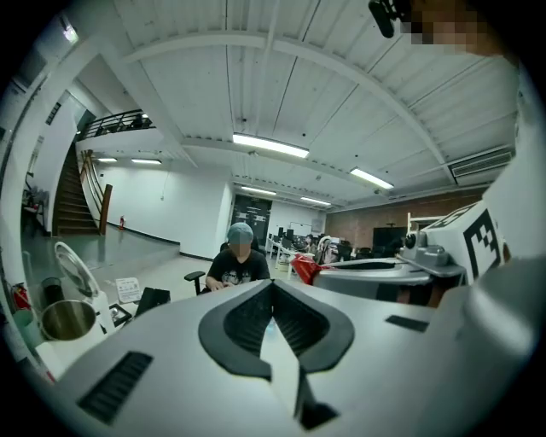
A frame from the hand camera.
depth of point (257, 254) In camera coordinates, point (257, 254) has a depth of 43.0 in.
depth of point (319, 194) In camera coordinates, point (319, 194) has a depth of 189.1 in.
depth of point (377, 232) In camera coordinates, point (377, 232) has a depth of 126.8 in.
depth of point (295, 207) In camera coordinates, point (295, 207) has a depth of 196.6 in.
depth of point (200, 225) In camera coordinates, point (200, 225) has a depth of 137.8 in.
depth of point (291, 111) In camera coordinates, point (291, 111) has a depth of 60.8 in.
